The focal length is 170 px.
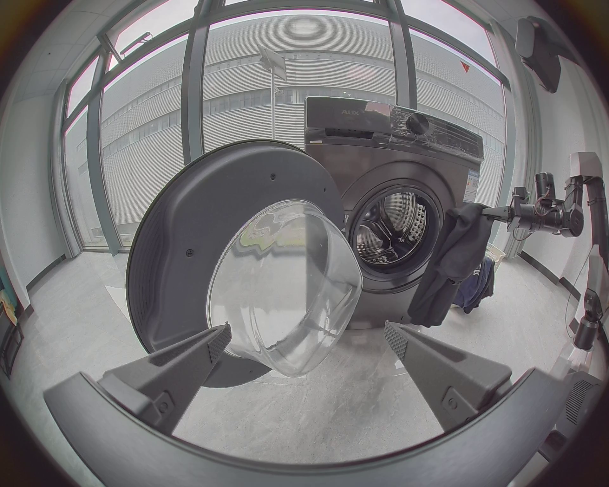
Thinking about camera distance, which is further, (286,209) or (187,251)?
(286,209)

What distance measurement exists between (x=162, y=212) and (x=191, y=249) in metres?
0.046

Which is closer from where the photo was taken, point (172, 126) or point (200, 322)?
point (200, 322)

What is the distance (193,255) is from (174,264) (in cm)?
2.1

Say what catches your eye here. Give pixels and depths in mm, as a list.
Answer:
- swung-out door (240, 254): 189 mm

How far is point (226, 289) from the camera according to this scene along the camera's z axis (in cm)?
18.3

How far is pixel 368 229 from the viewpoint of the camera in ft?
2.515

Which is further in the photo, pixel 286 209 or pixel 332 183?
pixel 332 183

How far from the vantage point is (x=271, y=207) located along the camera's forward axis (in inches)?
8.43

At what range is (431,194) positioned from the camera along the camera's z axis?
16.45 inches

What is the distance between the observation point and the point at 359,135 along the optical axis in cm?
35.5

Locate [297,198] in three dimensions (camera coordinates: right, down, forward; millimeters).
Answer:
(-12, -68, 251)

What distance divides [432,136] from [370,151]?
196mm

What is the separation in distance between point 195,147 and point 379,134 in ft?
3.876

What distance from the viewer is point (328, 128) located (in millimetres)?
346

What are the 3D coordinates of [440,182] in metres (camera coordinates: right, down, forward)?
(0.407, -0.184, 0.398)

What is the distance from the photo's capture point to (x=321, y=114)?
0.336 metres

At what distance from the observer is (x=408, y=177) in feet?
1.328
